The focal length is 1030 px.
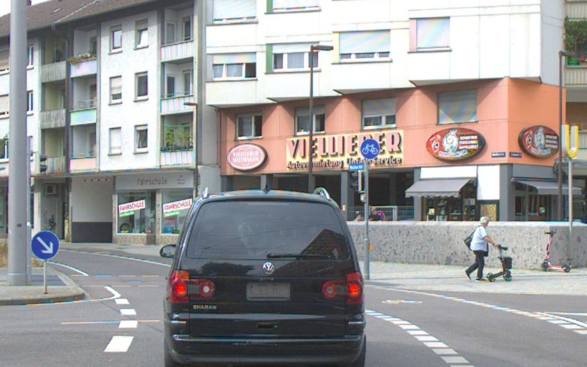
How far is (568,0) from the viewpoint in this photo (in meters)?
45.0

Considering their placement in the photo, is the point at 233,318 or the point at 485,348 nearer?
the point at 233,318

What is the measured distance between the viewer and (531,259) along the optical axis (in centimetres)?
3277

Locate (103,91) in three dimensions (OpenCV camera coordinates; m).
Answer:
(-11.08, -5.11, 60.59)

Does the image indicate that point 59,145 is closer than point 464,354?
No

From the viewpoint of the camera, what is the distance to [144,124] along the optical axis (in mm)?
57602

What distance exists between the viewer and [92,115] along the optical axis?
201 feet

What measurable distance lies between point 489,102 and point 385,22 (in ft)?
20.5

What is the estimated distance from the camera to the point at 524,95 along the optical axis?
42.7 meters

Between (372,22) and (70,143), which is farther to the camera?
(70,143)

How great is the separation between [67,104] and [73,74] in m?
4.20

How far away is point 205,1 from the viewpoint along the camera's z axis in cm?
5461

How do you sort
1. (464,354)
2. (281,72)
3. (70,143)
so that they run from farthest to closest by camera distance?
1. (70,143)
2. (281,72)
3. (464,354)

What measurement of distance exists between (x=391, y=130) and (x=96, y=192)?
2433cm

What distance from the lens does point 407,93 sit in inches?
1801

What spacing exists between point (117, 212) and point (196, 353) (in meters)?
52.1

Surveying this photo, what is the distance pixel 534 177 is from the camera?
141 feet

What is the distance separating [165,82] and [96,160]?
7.42 m

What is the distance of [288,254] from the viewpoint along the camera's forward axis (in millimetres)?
8124

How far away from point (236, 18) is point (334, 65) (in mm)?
8288

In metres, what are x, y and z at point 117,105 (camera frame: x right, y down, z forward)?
(-10.11, -4.25, 59.55)

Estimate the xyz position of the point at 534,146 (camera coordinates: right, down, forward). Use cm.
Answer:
(1010, -148, 4282)

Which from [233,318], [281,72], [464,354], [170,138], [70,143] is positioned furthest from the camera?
[70,143]
